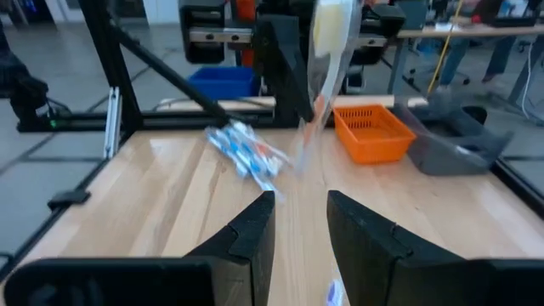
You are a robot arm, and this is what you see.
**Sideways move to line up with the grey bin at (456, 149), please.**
29.1 centimetres right, more or less.

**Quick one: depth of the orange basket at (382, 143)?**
48.1 centimetres from the camera.

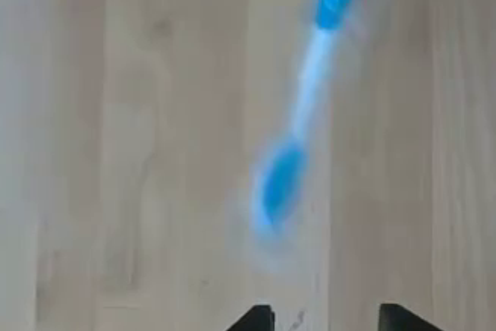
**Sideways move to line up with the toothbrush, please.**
0.9 centimetres left, more or less.

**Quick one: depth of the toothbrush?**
24.6 centimetres from the camera.

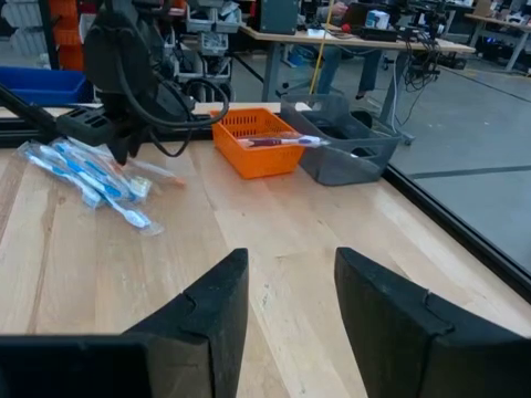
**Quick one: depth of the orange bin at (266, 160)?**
52.6 centimetres from the camera.

